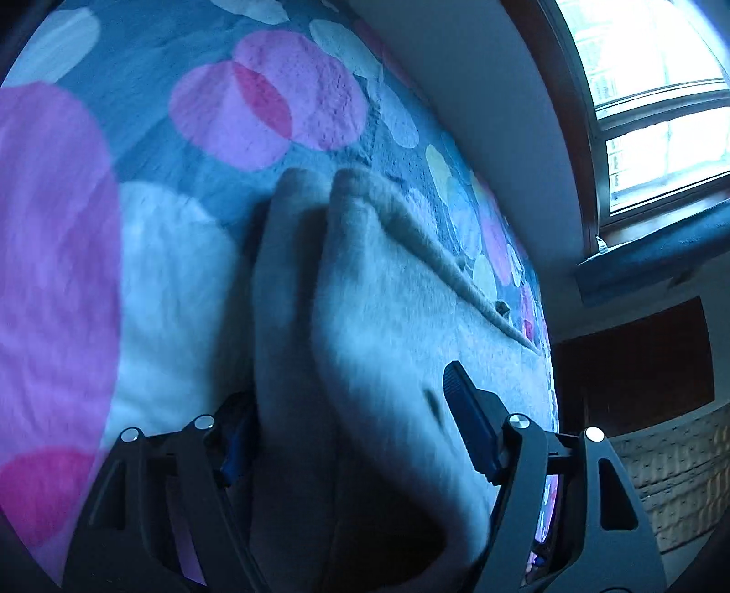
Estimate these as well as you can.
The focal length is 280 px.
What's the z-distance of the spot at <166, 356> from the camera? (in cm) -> Approx. 7.3 cm
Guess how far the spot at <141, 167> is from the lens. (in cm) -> Approx. 7.3 cm
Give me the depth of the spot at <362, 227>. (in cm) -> Approx. 9.8 cm
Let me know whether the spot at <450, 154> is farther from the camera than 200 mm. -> Yes
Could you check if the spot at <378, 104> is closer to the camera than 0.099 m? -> No
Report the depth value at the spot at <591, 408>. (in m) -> Approx. 1.488 m
